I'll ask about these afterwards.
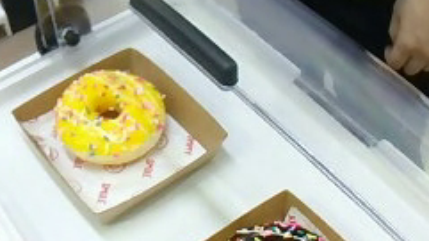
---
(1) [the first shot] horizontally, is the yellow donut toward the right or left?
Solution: left
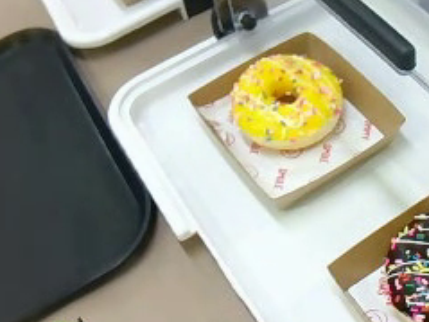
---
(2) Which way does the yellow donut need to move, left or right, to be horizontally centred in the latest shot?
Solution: left
